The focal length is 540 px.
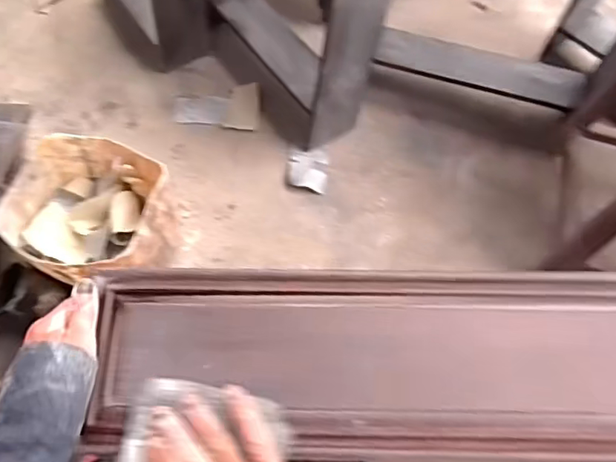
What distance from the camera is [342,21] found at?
757 millimetres

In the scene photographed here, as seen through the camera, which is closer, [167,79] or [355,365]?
[355,365]

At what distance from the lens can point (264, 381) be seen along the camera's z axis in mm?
478

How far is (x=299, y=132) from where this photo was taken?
3.353ft

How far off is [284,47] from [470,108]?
37.7cm

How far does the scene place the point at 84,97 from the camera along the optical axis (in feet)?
3.354

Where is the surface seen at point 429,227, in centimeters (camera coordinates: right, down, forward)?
(19.8, -1.3, 96.5)

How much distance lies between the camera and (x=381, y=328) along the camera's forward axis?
52.1 cm

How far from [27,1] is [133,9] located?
11.60 inches

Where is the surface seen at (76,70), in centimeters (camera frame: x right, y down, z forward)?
(-48.9, -33.8, 105.1)

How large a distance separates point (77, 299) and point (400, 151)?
72.3 cm

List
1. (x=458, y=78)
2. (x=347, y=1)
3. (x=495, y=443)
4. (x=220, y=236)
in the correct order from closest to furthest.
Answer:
1. (x=495, y=443)
2. (x=347, y=1)
3. (x=220, y=236)
4. (x=458, y=78)

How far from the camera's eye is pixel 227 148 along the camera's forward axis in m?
0.998

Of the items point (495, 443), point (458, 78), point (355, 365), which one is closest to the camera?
point (495, 443)

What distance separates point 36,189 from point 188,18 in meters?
0.447

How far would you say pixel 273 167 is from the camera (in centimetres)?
98.4

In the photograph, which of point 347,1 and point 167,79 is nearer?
point 347,1

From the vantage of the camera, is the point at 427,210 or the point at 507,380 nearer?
the point at 507,380

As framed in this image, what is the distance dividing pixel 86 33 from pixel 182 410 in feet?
3.189

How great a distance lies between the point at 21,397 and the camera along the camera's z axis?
35.7cm

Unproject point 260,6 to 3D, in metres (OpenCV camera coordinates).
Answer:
(-0.103, -0.474, 1.087)

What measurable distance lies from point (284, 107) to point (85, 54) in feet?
1.481

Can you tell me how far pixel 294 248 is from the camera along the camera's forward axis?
94.6 cm
